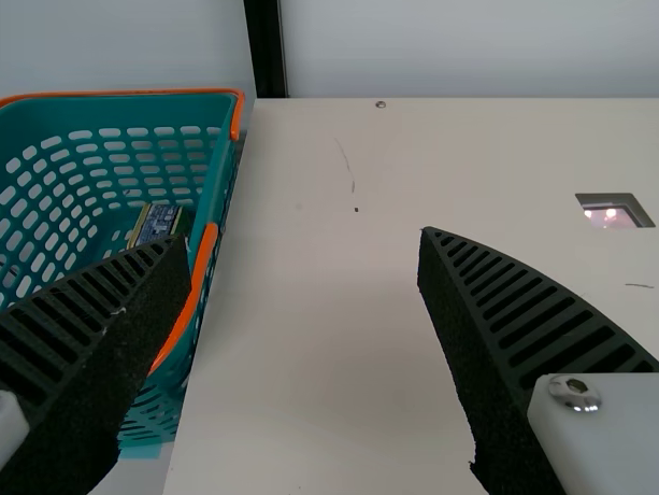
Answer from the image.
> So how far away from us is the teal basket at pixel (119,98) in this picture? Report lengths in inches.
19.9 in
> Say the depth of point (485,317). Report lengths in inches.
3.8 in
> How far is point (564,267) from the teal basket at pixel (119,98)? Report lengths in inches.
20.6 in
